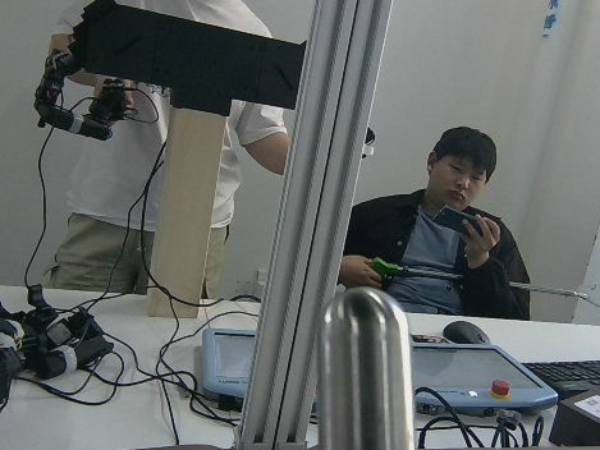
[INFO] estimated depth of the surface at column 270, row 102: 109 centimeters.
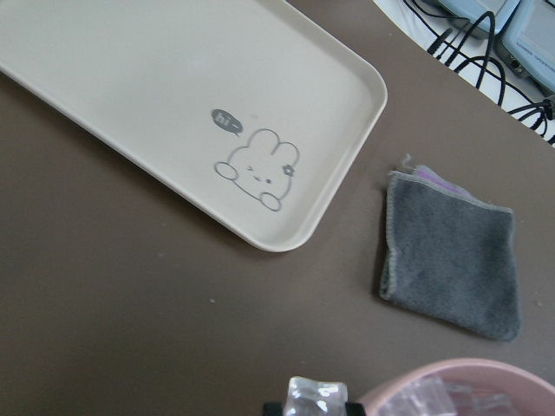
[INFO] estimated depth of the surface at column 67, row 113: 28 centimeters.
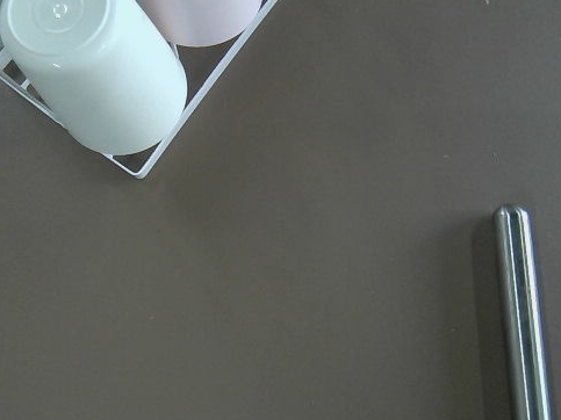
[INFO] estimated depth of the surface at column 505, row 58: 41 centimeters.
